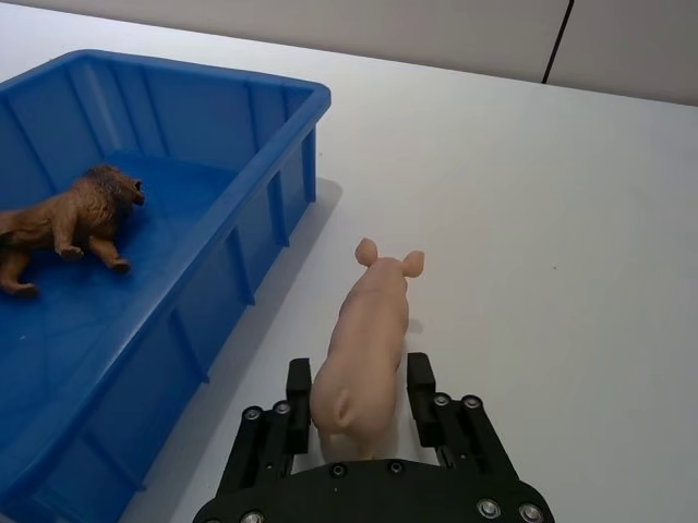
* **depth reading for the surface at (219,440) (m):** 0.174
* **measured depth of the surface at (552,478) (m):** 0.171
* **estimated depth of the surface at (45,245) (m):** 0.223
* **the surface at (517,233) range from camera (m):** 0.281
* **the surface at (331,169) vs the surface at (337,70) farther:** surface at (337,70)
